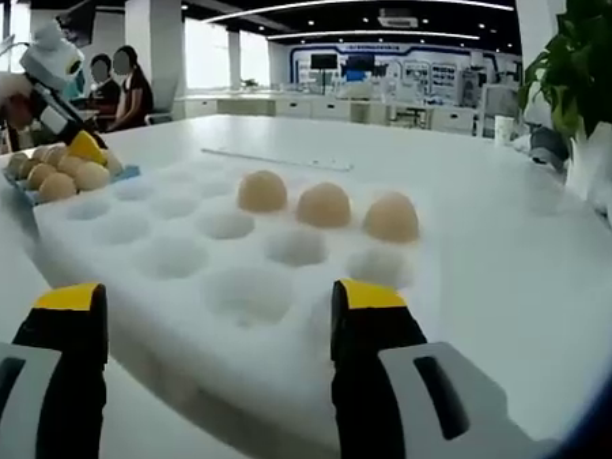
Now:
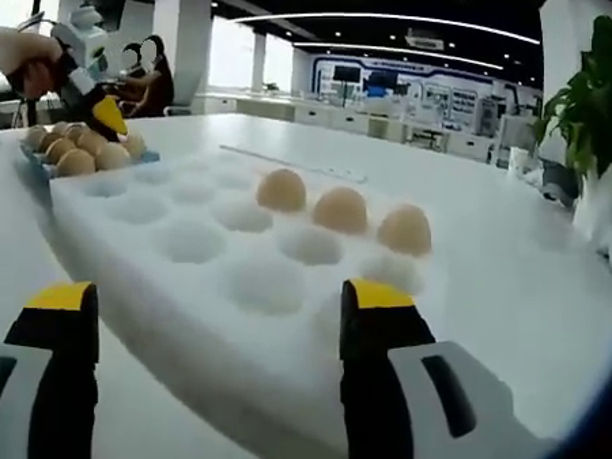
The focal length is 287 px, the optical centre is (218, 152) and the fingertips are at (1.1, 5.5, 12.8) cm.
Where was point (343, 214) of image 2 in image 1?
[326, 210]
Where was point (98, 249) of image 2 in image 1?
[83, 274]
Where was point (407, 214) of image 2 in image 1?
[392, 203]
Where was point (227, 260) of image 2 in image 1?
[212, 271]
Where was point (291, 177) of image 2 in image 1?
[270, 178]
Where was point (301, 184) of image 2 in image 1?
[281, 184]
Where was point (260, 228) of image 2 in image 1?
[243, 233]
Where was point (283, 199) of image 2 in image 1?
[264, 201]
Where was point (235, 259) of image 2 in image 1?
[220, 269]
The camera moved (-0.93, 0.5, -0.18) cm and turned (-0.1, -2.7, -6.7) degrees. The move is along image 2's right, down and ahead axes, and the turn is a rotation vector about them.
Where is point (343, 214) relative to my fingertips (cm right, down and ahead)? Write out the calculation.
Same point in image 1: (326, 210)
Lens distortion: too large to triangulate
Estimated depth: about 18.5 cm
Right of the camera: about 8.7 cm
Down from the camera: about 4.3 cm
From the fingertips = (right, down, depth) - fingertips = (8.7, 4.3, 18.5) - (1.1, 5.5, 12.8) = (7.6, -1.2, 5.7) cm
Between the fingers? no
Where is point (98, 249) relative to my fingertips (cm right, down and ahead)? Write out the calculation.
Same point in image 1: (83, 274)
Lens distortion: too large to triangulate
Estimated depth: about 15.5 cm
Right of the camera: about -7.2 cm
Down from the camera: about 5.9 cm
From the fingertips = (right, down, depth) - fingertips = (-7.2, 5.9, 15.5) - (1.1, 5.5, 12.8) = (-8.3, 0.4, 2.7) cm
Between the fingers? no
